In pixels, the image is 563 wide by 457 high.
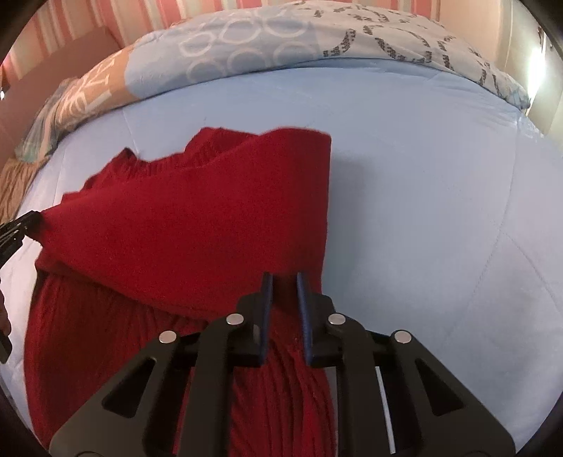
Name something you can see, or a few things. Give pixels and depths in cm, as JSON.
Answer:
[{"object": "sweater", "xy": [197, 225], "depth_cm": 15.1}]

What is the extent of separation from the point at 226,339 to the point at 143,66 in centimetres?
63.1

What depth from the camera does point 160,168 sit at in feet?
0.726

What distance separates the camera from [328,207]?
0.583ft

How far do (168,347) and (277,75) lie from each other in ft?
1.479

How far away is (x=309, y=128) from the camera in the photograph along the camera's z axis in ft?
0.786

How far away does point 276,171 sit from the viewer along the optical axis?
0.157 m

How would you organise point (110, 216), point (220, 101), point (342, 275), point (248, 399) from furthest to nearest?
point (220, 101) → point (110, 216) → point (342, 275) → point (248, 399)

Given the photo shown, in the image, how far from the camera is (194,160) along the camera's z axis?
0.213 metres

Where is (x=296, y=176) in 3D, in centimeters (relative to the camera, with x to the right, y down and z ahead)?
(1.1, -3.5, 15.5)

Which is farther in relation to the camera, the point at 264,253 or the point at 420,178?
the point at 420,178

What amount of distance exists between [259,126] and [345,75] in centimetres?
23.3

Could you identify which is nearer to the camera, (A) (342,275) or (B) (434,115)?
(A) (342,275)

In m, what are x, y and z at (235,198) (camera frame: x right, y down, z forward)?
(-0.034, -0.019, 0.156)

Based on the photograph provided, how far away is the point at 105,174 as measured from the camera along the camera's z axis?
0.788 feet

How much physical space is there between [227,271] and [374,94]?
0.337 meters

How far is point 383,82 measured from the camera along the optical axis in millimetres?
306

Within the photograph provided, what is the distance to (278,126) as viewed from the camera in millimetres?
247
